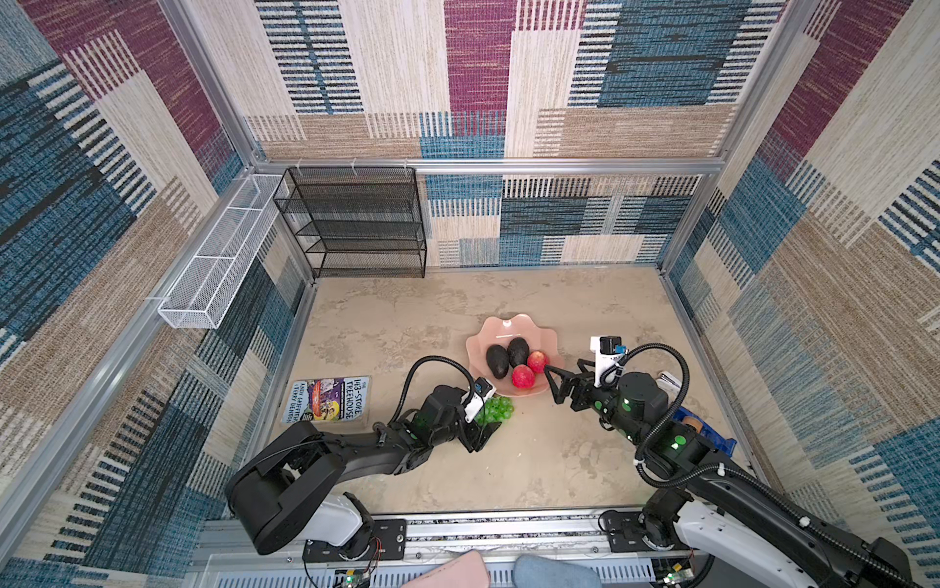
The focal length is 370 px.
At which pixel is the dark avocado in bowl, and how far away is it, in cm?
(518, 349), 97.0 cm
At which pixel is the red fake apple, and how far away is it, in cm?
(523, 377), 90.7 cm
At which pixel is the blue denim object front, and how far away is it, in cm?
(532, 567), 69.3 cm
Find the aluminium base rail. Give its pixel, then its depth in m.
(506, 539), 0.764 m
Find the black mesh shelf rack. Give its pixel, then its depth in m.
(349, 222), 1.129 m
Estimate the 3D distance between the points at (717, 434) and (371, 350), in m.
0.882
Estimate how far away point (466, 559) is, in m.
0.715
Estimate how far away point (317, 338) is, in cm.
107.8
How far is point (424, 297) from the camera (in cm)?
117.0
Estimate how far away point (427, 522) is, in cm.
78.5
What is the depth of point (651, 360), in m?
1.012
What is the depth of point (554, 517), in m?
0.786
